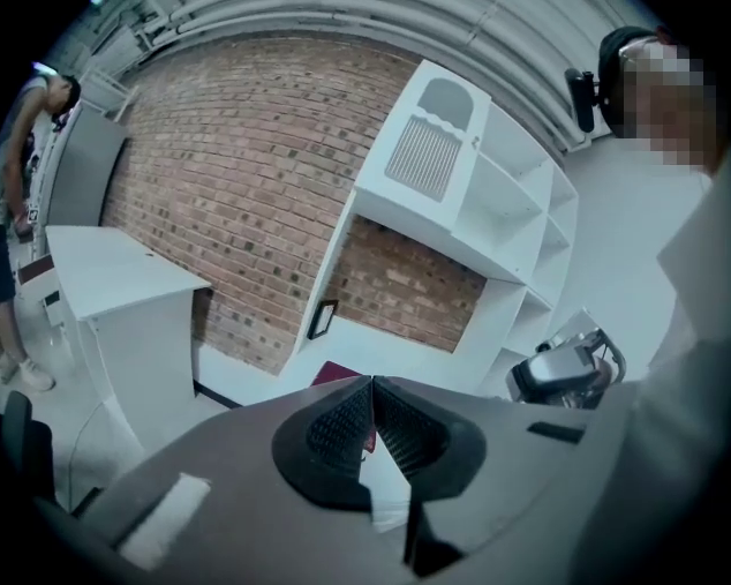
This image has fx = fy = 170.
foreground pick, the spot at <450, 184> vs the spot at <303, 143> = The spot at <450, 184>.
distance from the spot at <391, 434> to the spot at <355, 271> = 0.744 meters.
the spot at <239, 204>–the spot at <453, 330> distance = 1.291 meters.
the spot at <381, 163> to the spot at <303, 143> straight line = 0.536 meters.
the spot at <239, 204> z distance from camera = 0.679 meters.
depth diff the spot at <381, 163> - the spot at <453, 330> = -0.465 meters.
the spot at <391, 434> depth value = 0.086 meters.
